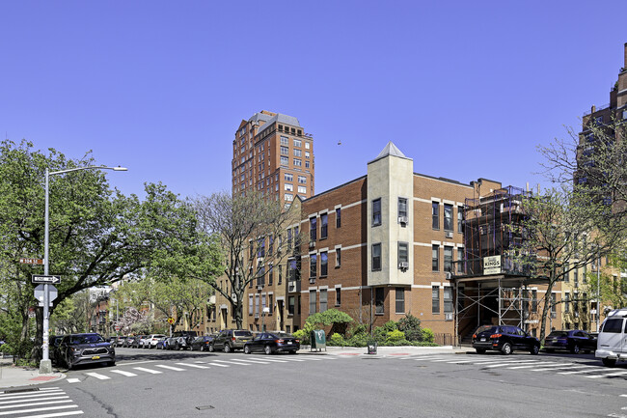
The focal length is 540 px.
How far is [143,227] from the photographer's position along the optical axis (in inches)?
1096

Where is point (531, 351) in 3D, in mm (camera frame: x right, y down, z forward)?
(12474, 8151, 30812)

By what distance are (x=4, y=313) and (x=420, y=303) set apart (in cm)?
4218

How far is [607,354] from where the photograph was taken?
71.9 ft

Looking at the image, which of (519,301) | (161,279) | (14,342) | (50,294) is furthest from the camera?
(519,301)

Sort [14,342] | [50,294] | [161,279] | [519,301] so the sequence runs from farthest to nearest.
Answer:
[519,301], [14,342], [161,279], [50,294]

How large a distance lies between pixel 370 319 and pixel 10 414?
30568mm

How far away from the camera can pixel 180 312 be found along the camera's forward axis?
71000 millimetres

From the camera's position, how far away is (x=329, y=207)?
4734 cm

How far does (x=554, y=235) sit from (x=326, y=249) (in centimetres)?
1850

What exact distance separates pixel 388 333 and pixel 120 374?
20324 millimetres

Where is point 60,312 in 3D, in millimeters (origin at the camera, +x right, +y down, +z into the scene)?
(-28005, 11415, 59688)

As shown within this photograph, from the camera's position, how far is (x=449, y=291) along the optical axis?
139ft

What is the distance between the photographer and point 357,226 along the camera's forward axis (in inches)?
1709

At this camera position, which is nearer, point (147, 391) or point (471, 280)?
point (147, 391)

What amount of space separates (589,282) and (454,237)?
17794 millimetres

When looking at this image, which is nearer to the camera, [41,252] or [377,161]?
[41,252]

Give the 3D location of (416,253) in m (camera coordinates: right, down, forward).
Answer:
(7.79, 3.36, 40.91)

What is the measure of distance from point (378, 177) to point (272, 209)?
10.1m

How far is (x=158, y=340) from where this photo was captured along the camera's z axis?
54.8m

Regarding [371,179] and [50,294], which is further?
[371,179]

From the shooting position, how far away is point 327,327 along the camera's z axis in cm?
4472

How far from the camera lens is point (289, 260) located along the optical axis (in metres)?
53.1
